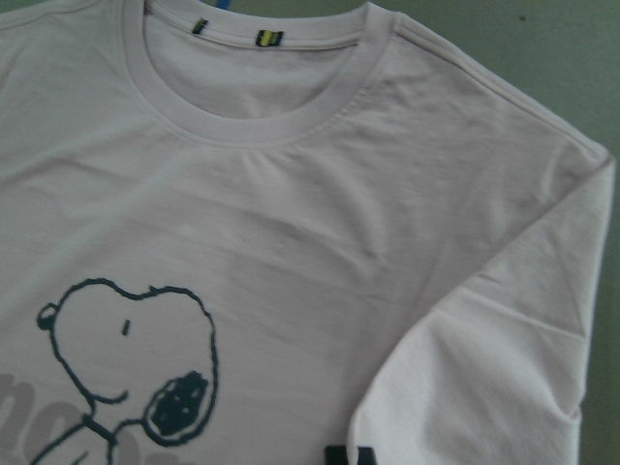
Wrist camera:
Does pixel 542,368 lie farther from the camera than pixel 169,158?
No.
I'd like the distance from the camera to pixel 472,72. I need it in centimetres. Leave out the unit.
25.1
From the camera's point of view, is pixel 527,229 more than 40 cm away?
No.
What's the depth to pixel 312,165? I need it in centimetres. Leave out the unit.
25.6
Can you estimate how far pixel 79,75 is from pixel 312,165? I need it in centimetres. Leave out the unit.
18.2
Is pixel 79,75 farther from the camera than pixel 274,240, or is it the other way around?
pixel 79,75
